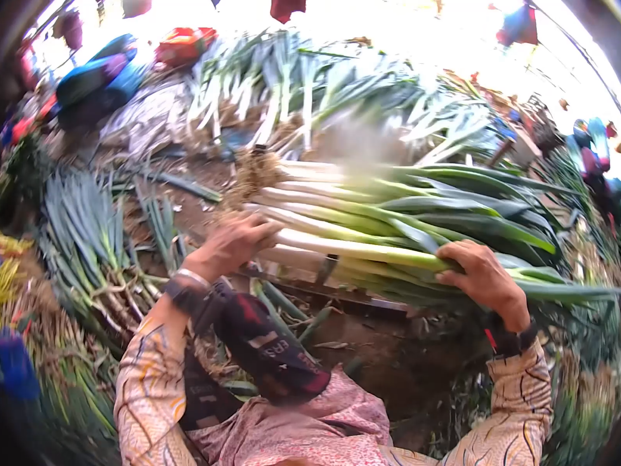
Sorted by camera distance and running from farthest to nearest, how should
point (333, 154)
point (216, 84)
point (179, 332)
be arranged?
point (216, 84)
point (333, 154)
point (179, 332)

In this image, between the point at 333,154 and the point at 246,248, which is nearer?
the point at 246,248

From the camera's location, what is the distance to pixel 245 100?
105.5 cm

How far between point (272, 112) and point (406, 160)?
2.193ft

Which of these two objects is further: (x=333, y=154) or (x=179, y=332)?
(x=333, y=154)

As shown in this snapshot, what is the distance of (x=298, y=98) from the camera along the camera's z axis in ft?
3.447

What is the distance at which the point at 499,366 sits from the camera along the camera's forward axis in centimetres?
21.5

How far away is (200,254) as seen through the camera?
1.030 ft

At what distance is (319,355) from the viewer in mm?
722

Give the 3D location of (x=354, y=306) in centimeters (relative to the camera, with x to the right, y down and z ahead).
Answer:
(14.9, 25.5, 78.9)

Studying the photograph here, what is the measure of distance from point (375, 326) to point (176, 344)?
73.6 centimetres

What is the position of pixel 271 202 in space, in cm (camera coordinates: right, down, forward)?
(-9.5, -7.3, 57.0)

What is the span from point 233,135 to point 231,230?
0.858 meters

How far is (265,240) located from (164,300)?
18.3 cm

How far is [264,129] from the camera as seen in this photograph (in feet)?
3.252

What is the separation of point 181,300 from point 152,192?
827 millimetres

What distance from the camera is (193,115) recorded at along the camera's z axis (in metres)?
1.026

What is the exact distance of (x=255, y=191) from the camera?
589mm

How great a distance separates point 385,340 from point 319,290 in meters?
0.359

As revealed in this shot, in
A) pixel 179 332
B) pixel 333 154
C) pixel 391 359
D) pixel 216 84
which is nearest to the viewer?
pixel 179 332

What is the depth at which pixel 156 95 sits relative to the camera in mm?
1158

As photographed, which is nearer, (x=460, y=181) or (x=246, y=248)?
(x=246, y=248)

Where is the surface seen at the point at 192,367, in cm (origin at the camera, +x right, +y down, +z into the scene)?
(-26.1, 29.2, 41.4)
